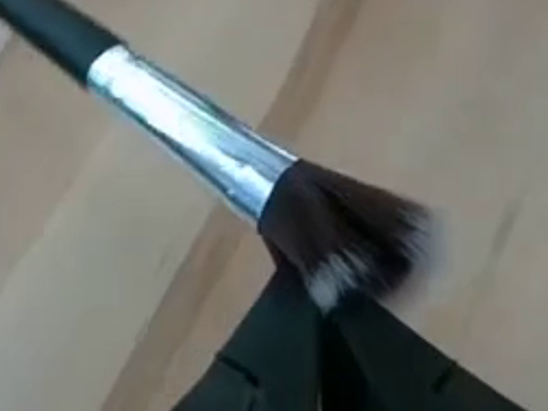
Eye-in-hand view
From where the picture was taken, the brush at column 177, row 131 is about 4.6 inches away.
Measured from the camera, the spot at pixel column 162, row 362 is 7.2 inches away.
The camera is separated from the spot at pixel column 118, row 48 by 5.1 inches.
Of the pair the spot at pixel column 331, row 320 and the spot at pixel column 107, row 320, the one farther out is the spot at pixel column 107, row 320.
The distance from the camera to the spot at pixel column 440, row 11 is 8.6 inches.
